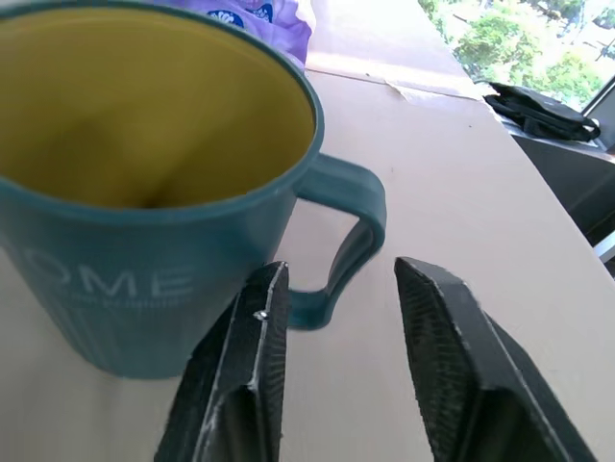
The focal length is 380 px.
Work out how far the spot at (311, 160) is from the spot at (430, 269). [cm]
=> 3.7 cm.
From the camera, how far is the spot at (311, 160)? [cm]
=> 8.2 cm.
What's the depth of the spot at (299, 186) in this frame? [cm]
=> 8.2 cm.
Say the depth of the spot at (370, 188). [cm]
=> 9.3 cm.
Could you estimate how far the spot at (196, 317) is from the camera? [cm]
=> 8.8 cm.
